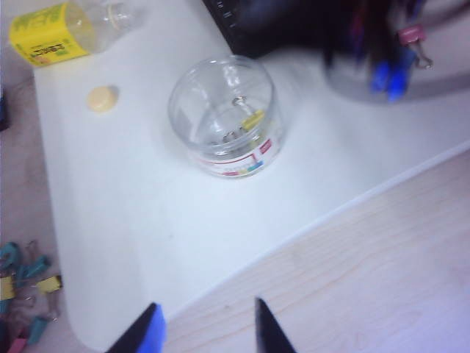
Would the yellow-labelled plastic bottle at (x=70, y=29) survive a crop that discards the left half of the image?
no

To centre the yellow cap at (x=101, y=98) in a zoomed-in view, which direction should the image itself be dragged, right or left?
right

